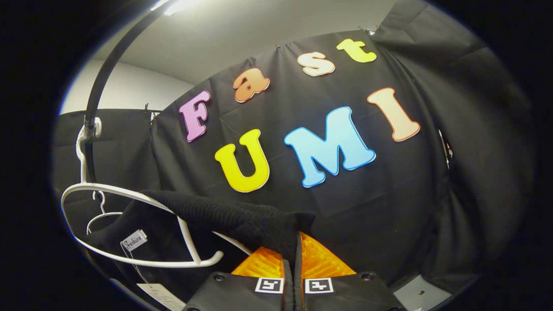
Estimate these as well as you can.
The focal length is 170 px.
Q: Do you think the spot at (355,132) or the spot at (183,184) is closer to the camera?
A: the spot at (355,132)
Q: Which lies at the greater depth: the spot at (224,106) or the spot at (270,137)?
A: the spot at (224,106)
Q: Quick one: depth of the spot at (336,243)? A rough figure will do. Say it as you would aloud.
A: fifty-one centimetres
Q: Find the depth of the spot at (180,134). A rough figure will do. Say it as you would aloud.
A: eighty-eight centimetres
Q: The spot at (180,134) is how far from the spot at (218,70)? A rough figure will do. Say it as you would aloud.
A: two hundred eleven centimetres
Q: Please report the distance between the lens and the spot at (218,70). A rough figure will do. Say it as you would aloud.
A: two hundred twenty-nine centimetres
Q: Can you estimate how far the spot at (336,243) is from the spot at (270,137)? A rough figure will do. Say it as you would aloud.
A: fifty-eight centimetres
